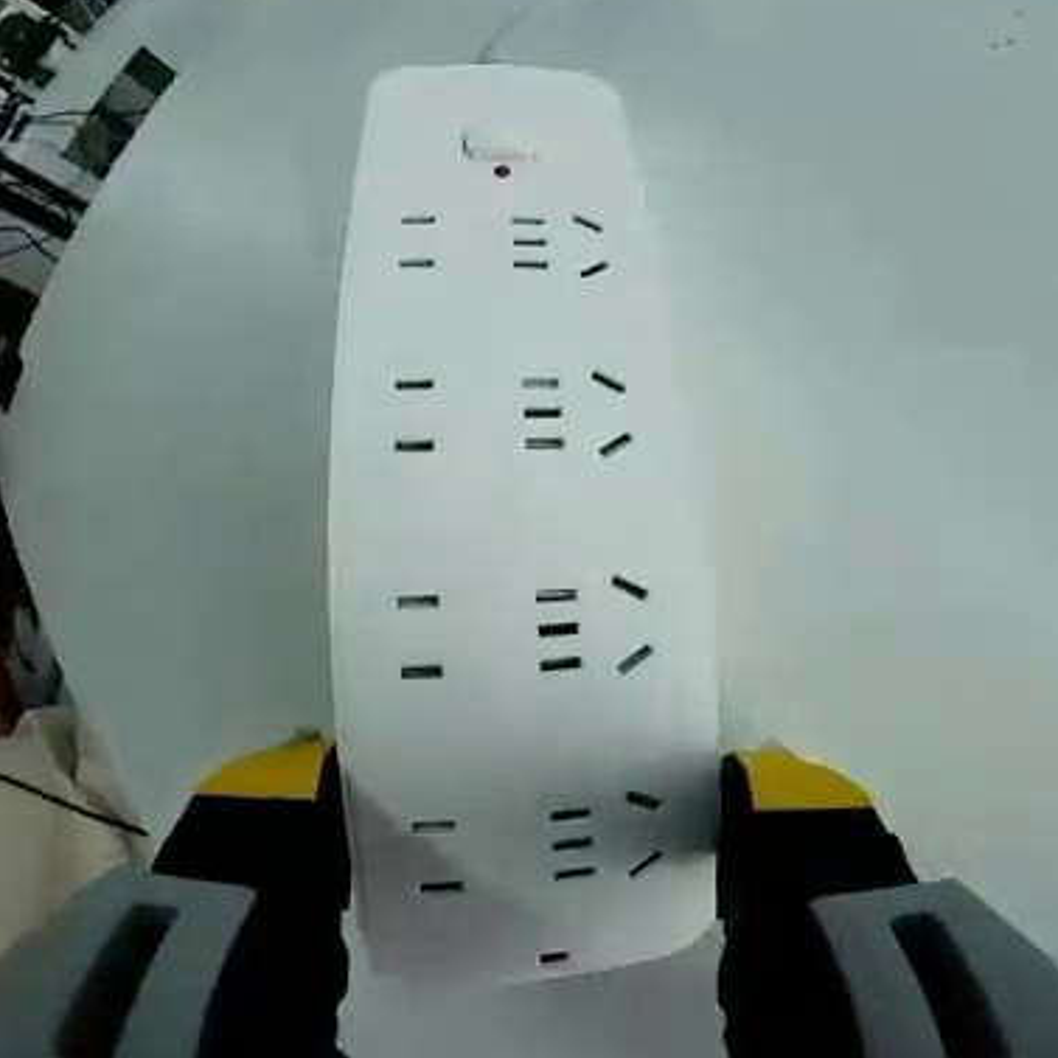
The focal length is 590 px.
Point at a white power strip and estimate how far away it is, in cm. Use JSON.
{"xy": [520, 537], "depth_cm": 9.7}
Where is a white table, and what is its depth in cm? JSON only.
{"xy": [1042, 422], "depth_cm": 10.6}
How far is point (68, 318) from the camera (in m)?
0.334
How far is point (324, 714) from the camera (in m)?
0.166
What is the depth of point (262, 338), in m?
0.215
